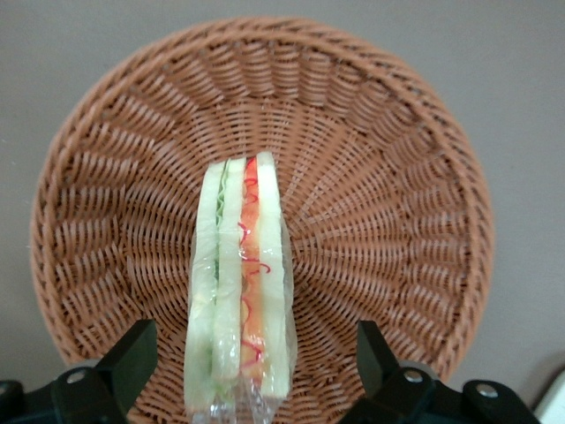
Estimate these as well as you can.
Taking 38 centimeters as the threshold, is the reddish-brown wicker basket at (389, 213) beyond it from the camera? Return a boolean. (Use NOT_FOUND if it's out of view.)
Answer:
False
